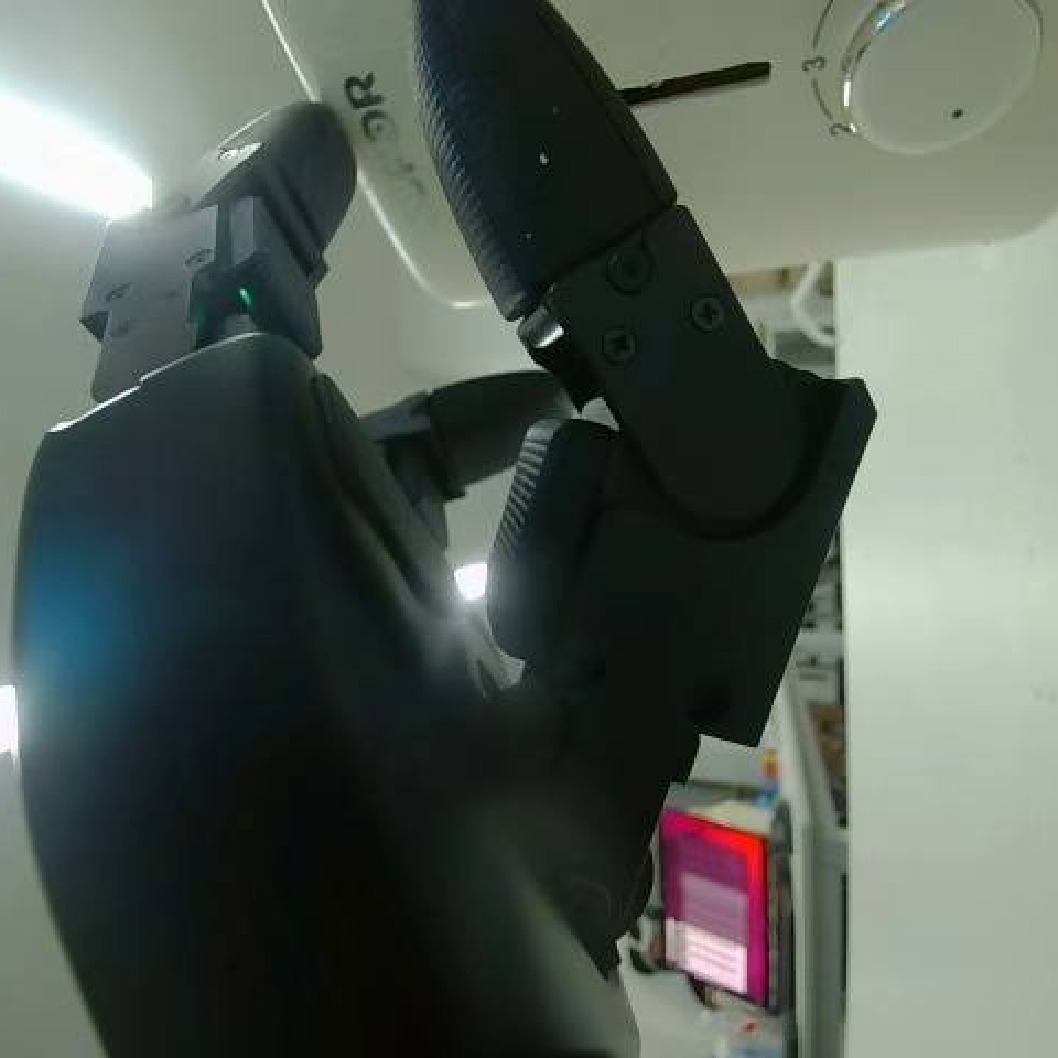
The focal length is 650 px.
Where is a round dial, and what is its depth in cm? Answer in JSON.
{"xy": [924, 69], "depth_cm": 10.5}
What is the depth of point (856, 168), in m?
0.135
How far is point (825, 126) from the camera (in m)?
0.128
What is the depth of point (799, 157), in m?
0.135
